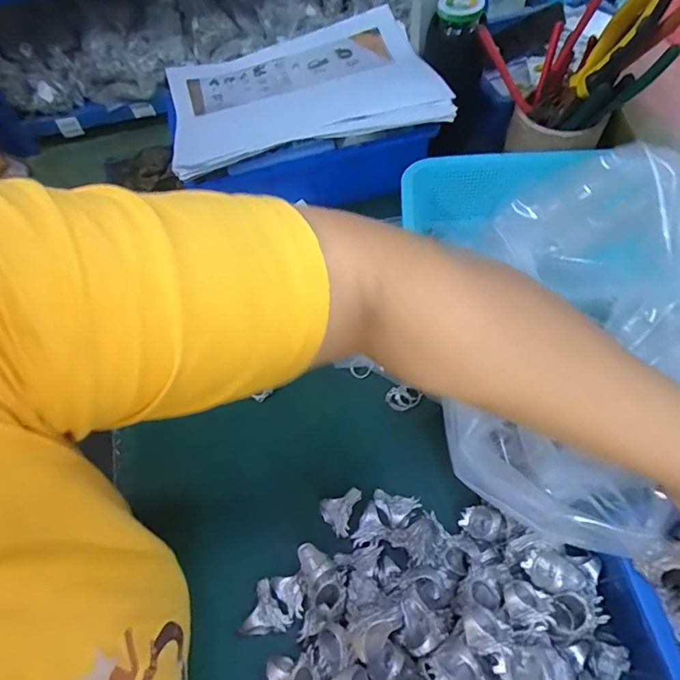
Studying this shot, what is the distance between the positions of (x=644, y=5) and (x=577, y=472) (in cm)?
42.4

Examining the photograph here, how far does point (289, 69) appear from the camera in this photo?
2.004ft

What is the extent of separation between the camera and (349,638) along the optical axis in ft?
1.022

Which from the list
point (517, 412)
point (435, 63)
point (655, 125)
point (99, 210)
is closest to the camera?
point (99, 210)

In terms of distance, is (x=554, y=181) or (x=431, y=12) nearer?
(x=554, y=181)

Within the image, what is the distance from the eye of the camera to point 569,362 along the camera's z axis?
0.805 ft

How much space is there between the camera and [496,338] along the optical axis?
244 mm

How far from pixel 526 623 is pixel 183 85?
0.766 m

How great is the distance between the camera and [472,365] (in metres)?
0.250

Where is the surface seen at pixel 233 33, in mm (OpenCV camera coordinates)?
(-554, -1592, 2428)

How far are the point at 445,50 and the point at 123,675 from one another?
611mm

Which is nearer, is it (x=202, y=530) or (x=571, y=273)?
(x=571, y=273)

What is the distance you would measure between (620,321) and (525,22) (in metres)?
0.511

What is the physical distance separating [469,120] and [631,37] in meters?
0.185

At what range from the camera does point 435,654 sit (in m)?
0.304

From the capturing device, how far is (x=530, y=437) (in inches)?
14.18

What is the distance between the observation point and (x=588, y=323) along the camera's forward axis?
23.7 centimetres

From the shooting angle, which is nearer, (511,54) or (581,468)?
(581,468)

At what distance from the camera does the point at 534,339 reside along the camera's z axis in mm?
244

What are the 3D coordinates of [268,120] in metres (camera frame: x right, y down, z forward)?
(-0.097, -0.298, 0.636)

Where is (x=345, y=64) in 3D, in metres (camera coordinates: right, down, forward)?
(0.008, -0.358, 0.608)

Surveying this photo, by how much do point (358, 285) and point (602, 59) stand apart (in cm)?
42.4

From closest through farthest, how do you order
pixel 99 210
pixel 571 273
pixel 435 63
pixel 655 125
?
1. pixel 99 210
2. pixel 571 273
3. pixel 655 125
4. pixel 435 63
